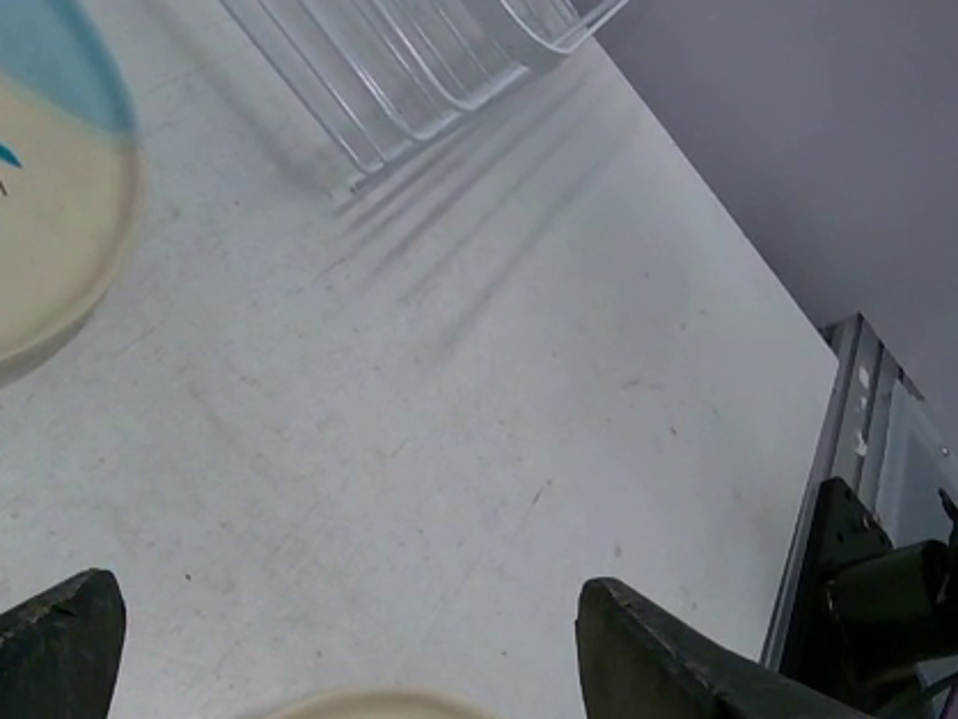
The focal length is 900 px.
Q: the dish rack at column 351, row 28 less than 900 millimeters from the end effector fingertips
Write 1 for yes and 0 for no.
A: 1
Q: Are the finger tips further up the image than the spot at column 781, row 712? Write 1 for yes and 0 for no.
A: 1
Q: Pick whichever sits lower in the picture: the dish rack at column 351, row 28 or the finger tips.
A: the finger tips
